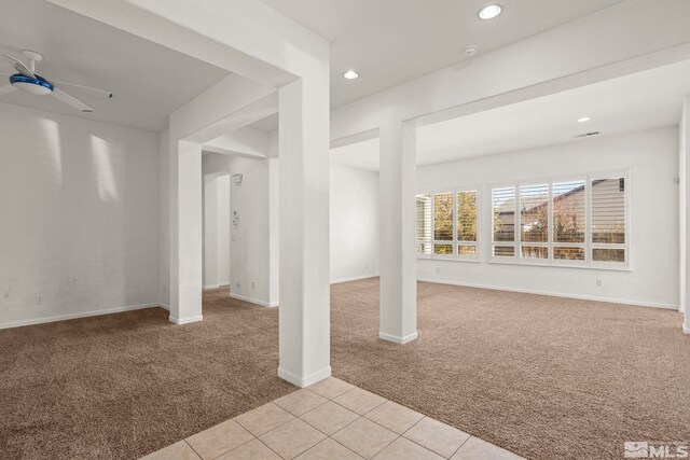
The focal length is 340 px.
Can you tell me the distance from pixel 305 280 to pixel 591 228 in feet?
19.8

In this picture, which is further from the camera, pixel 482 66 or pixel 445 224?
pixel 445 224

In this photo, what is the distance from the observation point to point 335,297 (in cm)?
650

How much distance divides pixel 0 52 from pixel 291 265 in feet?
11.0

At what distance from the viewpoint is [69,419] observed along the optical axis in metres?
2.33

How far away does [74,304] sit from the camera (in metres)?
5.08

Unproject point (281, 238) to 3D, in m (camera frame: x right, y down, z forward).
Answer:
(-0.56, 0.08, 2.99)

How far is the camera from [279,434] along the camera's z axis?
2.16m

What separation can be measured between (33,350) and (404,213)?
171 inches

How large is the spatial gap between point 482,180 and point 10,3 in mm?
7621

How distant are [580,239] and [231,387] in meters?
6.60

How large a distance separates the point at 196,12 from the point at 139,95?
2598mm

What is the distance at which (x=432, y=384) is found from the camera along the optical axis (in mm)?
2824

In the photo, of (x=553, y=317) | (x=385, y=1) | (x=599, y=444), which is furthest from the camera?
(x=553, y=317)

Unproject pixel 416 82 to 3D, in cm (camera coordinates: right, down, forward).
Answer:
(78, -161, 369)

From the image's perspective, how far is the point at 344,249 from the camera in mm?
8703

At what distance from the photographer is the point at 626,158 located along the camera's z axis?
5.89 m

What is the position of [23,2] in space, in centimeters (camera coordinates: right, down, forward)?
(-235, -166, 247)

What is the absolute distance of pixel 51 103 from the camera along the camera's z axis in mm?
4512

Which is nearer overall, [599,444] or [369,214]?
[599,444]

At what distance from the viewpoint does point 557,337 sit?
4.05 metres

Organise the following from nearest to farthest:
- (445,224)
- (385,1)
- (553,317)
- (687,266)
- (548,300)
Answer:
(385,1)
(687,266)
(553,317)
(548,300)
(445,224)

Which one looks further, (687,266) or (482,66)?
(687,266)
